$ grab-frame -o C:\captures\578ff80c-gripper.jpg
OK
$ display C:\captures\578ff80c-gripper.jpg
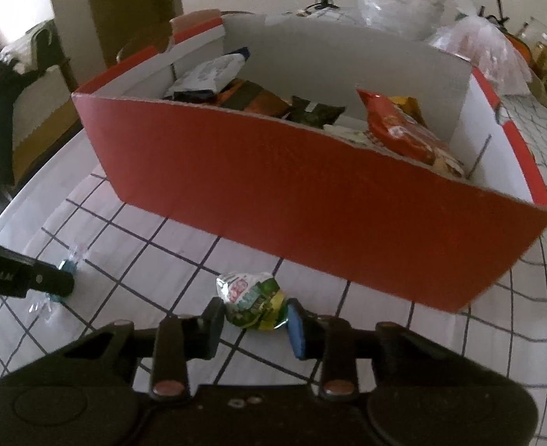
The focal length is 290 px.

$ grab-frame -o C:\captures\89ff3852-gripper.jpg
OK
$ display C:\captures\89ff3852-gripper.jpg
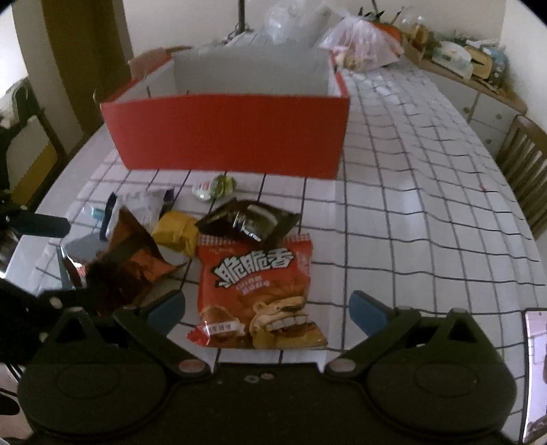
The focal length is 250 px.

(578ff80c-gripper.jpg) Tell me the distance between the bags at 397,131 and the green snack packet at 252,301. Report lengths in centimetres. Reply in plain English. Roughly 13.2 cm in a straight line.
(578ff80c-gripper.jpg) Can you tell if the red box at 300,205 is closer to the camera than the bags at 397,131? Yes
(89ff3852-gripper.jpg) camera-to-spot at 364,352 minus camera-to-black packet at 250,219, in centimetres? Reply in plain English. Depth difference is -14.9 cm.
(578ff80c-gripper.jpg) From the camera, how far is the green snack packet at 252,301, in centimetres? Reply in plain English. That's 13.9 cm.
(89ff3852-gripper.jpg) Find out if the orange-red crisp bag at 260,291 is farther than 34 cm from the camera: No
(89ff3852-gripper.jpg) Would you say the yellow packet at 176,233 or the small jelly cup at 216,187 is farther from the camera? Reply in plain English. The more distant is the small jelly cup.
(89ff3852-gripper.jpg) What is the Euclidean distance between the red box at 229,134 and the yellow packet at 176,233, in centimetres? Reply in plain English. About 11.4 cm apart.
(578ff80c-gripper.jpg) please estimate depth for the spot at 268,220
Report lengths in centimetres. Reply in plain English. Maybe 16.2 cm.
